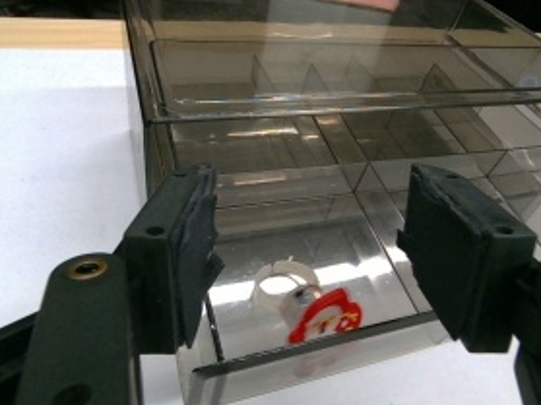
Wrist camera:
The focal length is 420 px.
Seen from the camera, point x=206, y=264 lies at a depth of 0.094 meters.
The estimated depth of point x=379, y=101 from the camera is 0.154 meters.
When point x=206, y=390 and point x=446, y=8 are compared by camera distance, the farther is point x=446, y=8.
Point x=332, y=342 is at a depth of 0.099 meters.
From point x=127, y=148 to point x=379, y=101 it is 0.178 meters.
